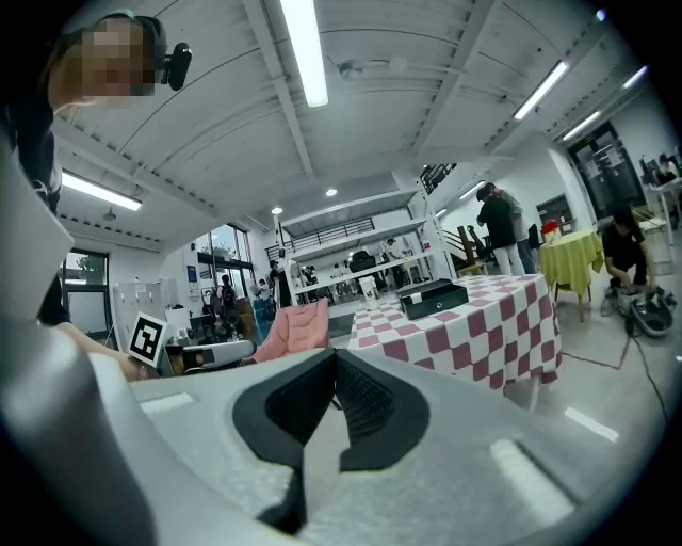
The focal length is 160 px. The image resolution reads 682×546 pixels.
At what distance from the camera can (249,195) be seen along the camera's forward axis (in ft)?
8.220

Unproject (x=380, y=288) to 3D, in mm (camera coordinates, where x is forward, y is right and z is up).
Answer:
(2987, 798, -356)

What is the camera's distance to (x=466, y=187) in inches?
136.64

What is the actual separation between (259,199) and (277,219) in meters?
1.062

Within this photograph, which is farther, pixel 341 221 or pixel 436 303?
pixel 341 221

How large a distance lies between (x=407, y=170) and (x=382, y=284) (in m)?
2.129

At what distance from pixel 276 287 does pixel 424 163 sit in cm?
343.9

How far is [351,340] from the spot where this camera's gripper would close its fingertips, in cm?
47.0

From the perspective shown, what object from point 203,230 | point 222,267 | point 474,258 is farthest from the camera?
point 222,267

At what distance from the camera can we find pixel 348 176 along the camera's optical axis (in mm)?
2507

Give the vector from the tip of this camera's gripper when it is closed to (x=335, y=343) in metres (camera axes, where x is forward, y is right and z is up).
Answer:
(1.951, -0.043, -0.948)

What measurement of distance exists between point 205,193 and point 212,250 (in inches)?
132.79

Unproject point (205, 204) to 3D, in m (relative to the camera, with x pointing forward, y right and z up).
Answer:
(2.222, -2.333, 1.143)

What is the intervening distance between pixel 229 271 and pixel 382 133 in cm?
601.7

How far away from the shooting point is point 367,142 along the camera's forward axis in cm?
211.7

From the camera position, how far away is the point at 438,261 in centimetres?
215.7

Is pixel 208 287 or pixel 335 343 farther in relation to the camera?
pixel 208 287

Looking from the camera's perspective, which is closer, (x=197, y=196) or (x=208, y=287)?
(x=197, y=196)

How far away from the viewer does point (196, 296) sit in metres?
3.458

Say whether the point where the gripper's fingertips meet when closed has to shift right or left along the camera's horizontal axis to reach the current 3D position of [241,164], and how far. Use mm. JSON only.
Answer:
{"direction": "left", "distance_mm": 1354}

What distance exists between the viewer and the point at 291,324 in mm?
1680

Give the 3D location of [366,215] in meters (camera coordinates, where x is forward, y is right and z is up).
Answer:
(2.457, 0.429, 0.850)

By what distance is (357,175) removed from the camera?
251.8cm

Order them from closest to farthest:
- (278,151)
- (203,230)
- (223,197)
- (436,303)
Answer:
1. (436,303)
2. (278,151)
3. (223,197)
4. (203,230)

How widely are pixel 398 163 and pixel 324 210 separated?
1766 millimetres

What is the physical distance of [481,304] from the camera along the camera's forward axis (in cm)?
42.5

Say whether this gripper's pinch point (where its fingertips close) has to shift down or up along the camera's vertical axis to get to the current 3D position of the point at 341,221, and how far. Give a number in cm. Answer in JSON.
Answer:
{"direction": "up", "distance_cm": 79.5}
